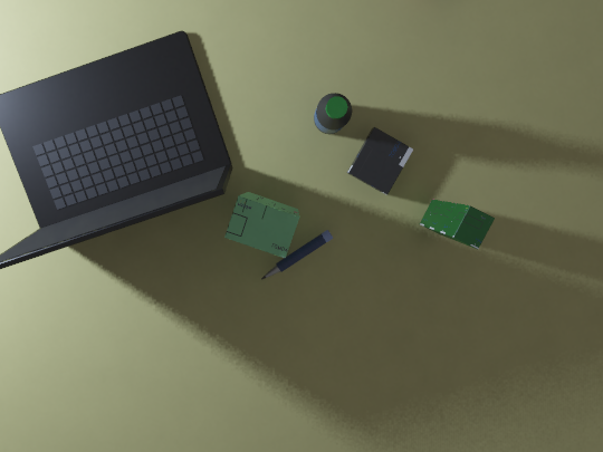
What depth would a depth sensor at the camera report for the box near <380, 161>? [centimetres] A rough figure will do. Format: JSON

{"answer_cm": 84}

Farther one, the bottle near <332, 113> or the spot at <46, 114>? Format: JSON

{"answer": "spot at <46, 114>"}

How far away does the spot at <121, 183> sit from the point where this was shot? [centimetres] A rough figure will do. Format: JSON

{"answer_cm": 85}

